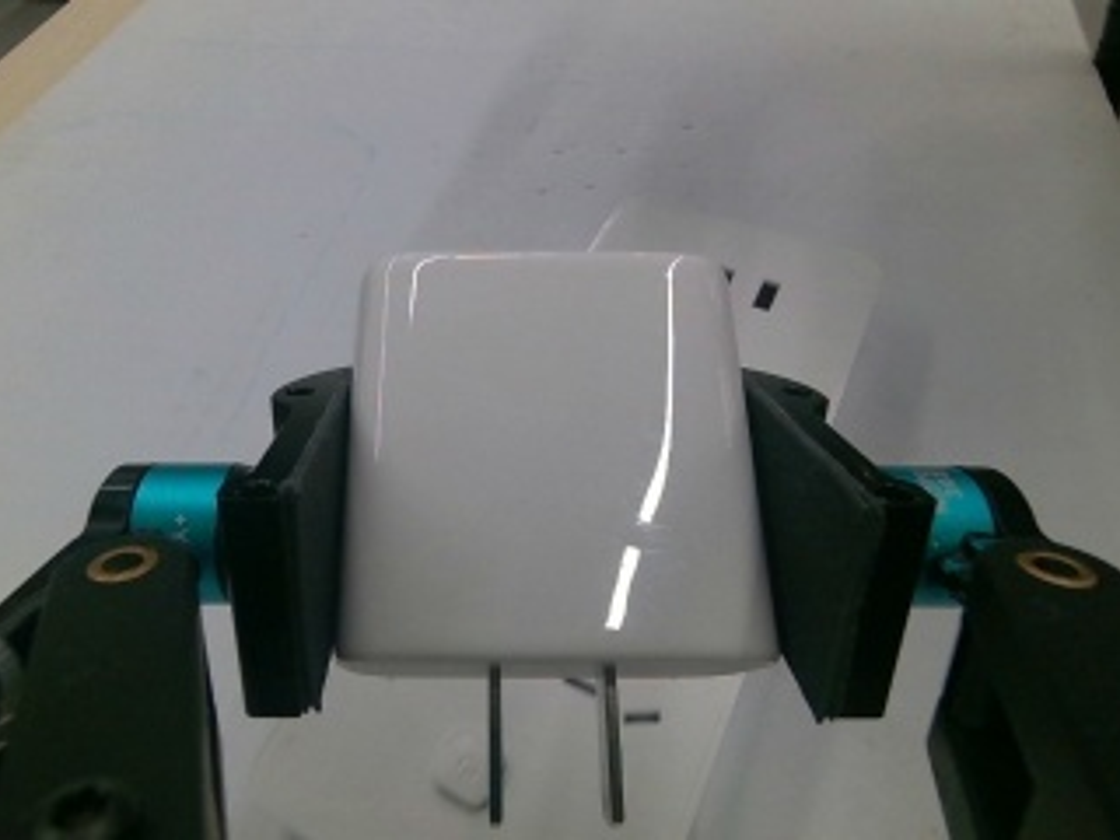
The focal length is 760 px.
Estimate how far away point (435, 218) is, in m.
0.304
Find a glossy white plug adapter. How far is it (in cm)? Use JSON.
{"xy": [551, 554], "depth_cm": 7.7}
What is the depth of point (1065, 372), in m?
0.233
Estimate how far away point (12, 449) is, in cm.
25.1
